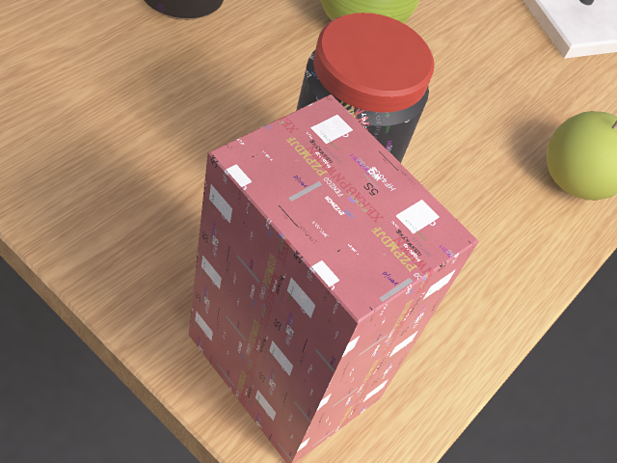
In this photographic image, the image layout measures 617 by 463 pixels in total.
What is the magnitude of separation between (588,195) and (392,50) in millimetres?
214

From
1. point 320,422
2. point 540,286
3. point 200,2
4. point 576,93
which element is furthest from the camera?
point 576,93

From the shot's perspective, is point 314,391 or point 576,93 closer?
point 314,391

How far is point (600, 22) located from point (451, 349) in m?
0.356

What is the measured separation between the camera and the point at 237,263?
0.338 metres

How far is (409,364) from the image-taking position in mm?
454

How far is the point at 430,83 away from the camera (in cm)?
59.9

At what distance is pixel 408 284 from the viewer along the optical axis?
0.291 m

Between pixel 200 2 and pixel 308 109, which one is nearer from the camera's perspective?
pixel 308 109

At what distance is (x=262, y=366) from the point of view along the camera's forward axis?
0.370 metres

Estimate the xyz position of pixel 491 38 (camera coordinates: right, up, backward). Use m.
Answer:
(0.153, 0.162, -0.645)

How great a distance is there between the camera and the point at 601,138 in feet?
1.685

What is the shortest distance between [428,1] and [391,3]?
10.4cm

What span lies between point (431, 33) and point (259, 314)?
374 mm

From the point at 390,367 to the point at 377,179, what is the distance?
0.115 m

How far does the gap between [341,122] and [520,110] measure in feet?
1.016

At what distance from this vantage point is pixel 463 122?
0.581 meters

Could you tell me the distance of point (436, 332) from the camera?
47.0cm

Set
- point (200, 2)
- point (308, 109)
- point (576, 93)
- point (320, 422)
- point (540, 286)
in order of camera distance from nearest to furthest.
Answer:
1. point (308, 109)
2. point (320, 422)
3. point (540, 286)
4. point (200, 2)
5. point (576, 93)

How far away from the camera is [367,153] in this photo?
0.325 m

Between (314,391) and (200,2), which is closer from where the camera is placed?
(314,391)

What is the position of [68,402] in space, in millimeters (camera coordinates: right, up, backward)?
(-331, -237, -1066)

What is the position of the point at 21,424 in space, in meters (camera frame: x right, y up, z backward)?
(-0.386, -0.260, -1.038)
